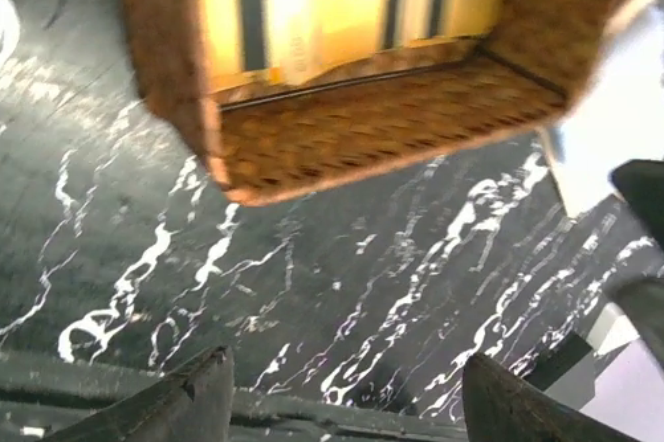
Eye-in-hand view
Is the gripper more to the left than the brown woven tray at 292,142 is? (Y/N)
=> N.
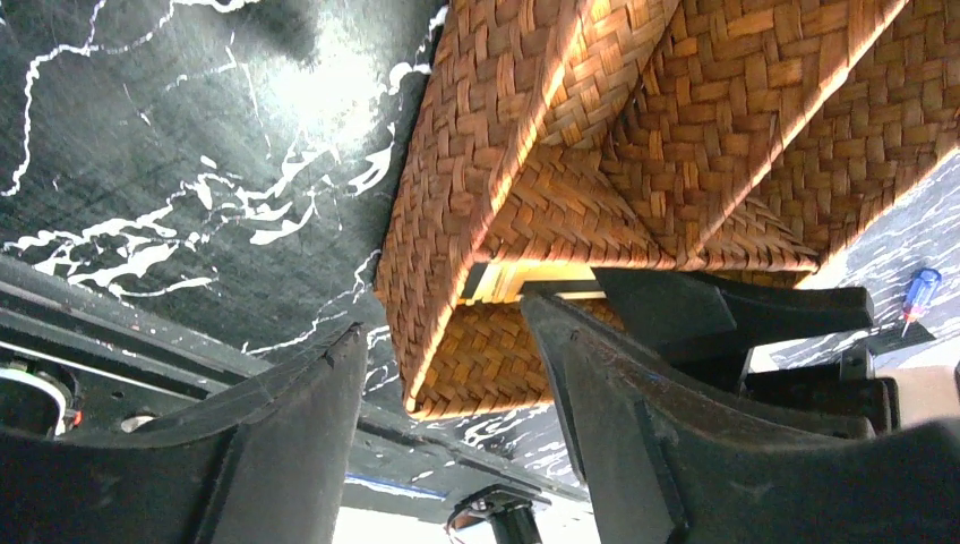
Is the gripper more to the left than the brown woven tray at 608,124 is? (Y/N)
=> Y.
